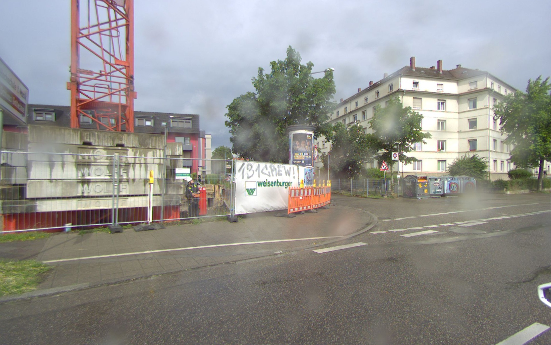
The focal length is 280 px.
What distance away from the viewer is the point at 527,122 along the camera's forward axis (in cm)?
2716

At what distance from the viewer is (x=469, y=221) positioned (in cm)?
913

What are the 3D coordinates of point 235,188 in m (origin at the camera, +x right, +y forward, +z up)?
(-1.44, 9.60, -0.46)

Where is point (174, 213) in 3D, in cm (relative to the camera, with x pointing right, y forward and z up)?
(-389, 1059, -140)

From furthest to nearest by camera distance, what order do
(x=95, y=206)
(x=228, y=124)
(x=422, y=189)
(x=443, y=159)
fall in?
(x=443, y=159) > (x=228, y=124) > (x=422, y=189) > (x=95, y=206)

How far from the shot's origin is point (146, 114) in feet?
168

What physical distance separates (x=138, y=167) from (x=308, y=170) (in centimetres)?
838

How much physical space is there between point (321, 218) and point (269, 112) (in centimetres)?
974

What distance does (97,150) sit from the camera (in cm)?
911

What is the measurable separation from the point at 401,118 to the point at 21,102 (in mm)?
23091

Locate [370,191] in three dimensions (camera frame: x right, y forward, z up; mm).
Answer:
(9337, 28317, -1611)

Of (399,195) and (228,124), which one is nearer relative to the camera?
(399,195)

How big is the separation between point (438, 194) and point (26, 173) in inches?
973

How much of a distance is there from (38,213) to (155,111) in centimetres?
5141

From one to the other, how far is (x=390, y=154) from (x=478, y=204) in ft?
28.3

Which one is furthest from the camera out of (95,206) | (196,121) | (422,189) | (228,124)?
(196,121)

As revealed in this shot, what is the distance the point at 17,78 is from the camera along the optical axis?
5093 millimetres

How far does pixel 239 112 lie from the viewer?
27194mm

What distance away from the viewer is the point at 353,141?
96.2 ft

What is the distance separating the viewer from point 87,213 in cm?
1074

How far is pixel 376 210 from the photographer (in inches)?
499

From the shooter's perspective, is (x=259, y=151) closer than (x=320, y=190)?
No

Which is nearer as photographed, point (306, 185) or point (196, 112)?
point (306, 185)
